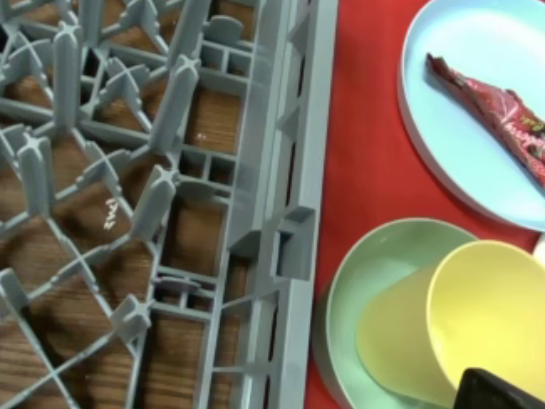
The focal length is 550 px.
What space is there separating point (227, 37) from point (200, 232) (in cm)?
12.0

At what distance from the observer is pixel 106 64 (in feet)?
0.981

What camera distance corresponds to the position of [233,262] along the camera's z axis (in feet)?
0.980

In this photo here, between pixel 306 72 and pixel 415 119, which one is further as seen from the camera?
pixel 415 119

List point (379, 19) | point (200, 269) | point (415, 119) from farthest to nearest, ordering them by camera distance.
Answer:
1. point (379, 19)
2. point (415, 119)
3. point (200, 269)

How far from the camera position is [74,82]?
24.5cm

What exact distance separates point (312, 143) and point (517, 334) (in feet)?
0.461

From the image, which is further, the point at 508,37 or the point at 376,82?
the point at 508,37

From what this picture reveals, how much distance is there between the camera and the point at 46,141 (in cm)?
19.7

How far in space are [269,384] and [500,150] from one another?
0.852 feet

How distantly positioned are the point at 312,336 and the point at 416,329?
0.069m

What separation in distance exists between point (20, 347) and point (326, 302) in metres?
0.155

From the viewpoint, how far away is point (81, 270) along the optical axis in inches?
10.41

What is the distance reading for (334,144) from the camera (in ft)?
1.157

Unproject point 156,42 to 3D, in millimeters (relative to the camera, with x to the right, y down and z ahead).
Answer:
(-69, -96, 317)

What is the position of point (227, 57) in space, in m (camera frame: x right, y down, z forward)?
(-0.028, -0.089, 0.331)

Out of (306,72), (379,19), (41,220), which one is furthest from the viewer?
(379,19)

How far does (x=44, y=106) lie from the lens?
0.954 feet

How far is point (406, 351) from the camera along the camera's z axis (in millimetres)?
255

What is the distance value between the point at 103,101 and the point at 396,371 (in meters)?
0.208

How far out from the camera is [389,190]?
0.356 meters

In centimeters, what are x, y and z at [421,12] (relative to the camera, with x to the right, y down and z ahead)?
(9.8, -12.8, 38.0)

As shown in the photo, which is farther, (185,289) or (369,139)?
(369,139)
